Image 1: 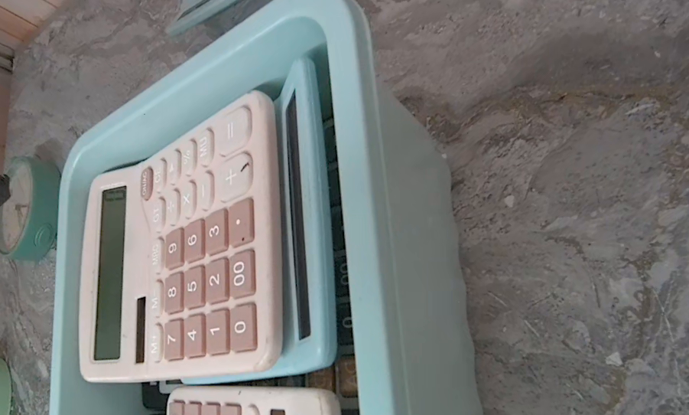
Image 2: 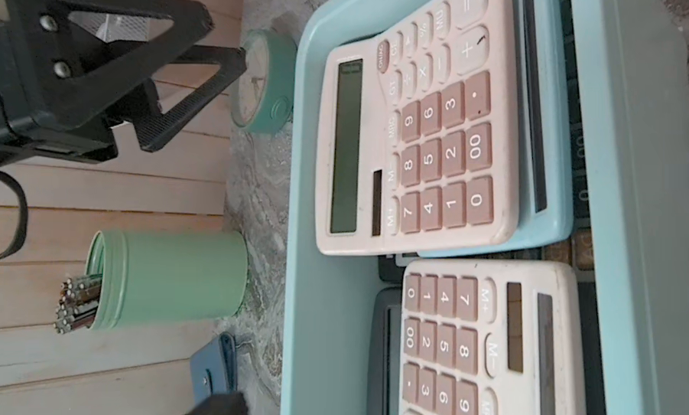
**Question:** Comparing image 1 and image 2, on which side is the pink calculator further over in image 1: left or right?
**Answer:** Left

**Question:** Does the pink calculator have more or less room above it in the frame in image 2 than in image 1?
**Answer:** Less

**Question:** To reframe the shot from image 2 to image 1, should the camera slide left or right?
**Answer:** Right

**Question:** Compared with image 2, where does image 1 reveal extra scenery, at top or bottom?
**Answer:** Top

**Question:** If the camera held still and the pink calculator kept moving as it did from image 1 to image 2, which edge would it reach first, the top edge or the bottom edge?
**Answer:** The top edge

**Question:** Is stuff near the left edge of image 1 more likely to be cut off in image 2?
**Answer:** No

